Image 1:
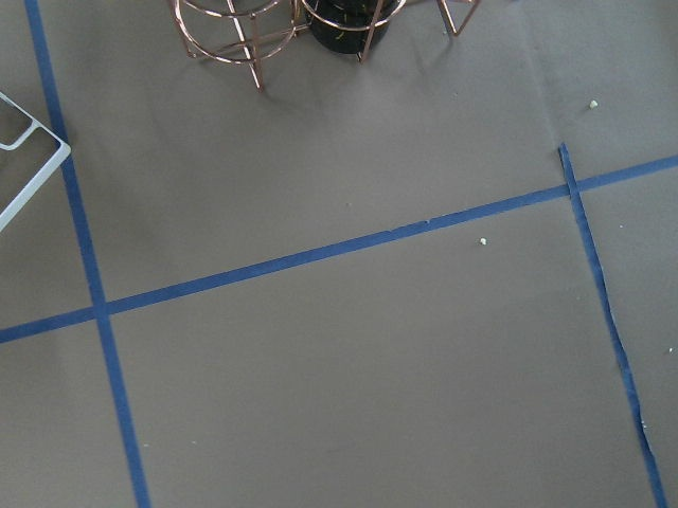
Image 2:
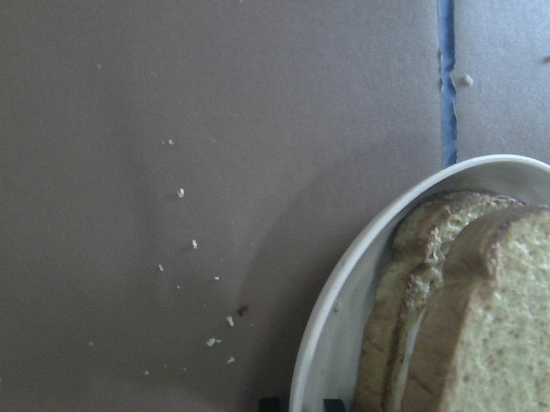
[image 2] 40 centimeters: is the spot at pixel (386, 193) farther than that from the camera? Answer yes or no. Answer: no
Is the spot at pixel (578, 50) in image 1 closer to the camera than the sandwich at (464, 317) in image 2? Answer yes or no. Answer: no
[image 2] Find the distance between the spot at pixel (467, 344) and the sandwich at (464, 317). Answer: 0.9 centimeters
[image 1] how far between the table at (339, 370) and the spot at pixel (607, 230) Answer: 25.5 centimeters
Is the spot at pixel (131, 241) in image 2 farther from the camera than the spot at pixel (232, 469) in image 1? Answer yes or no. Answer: no
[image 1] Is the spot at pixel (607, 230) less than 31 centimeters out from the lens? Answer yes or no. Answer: no
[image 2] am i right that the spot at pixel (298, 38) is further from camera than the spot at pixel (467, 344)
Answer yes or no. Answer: yes
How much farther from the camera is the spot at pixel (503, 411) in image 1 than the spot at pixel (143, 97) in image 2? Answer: 24.2 centimeters
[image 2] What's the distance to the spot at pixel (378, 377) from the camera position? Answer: 15.7 centimeters
